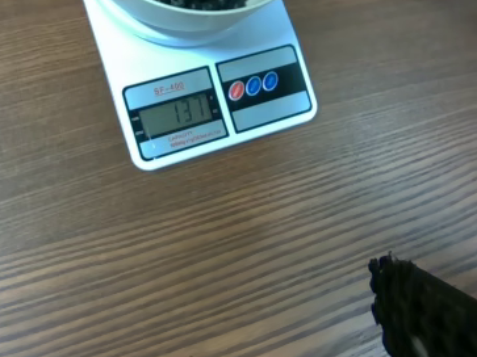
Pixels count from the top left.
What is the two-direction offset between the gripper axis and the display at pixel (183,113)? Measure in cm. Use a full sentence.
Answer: To line the gripper up with the display at pixel (183,113) in its own frame, it should move 0.3 cm left and 5.6 cm down.
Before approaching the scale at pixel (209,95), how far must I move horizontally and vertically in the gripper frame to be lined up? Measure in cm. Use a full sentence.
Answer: To center the scale at pixel (209,95) on the tool axis, the gripper moves 1.7 cm right and 4.6 cm down.
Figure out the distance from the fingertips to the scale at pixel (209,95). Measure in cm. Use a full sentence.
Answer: From the fingertips, the distance to the scale at pixel (209,95) comes to 23.1 cm.
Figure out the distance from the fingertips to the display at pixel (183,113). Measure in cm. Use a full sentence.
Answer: From the fingertips, the distance to the display at pixel (183,113) comes to 22.2 cm.
